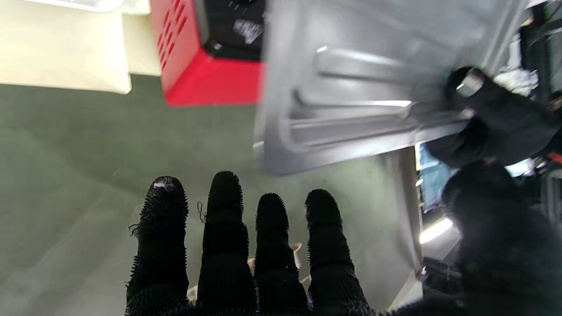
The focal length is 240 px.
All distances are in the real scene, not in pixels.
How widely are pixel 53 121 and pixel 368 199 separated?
103.2 cm

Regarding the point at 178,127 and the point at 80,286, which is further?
the point at 178,127

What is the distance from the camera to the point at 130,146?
48.2 centimetres

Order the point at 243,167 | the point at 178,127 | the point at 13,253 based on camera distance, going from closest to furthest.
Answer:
1. the point at 13,253
2. the point at 178,127
3. the point at 243,167

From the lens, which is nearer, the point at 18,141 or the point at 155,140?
the point at 18,141

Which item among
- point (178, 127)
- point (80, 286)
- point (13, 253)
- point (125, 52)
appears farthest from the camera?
point (178, 127)

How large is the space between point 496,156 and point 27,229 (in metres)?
0.601

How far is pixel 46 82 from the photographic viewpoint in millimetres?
394

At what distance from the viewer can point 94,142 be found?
442 millimetres

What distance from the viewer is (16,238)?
0.361 m

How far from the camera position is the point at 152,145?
0.509 meters

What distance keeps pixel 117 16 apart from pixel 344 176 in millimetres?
816

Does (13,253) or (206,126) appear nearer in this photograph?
(13,253)

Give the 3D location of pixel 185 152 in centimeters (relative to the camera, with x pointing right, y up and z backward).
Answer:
(-20.9, 1.9, -55.7)

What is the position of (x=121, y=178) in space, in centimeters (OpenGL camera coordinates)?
(-29.9, -3.4, -46.5)

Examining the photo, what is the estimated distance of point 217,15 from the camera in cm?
18.1

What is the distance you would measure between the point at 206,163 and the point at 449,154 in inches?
19.82

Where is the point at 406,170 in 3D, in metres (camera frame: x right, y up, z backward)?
(0.725, -0.054, -1.329)

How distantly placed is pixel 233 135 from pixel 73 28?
0.370 m

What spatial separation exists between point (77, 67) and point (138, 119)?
0.129m

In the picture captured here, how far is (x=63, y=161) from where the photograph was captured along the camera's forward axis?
1.341 ft

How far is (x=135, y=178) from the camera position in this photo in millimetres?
482

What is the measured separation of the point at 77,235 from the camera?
1.349 feet
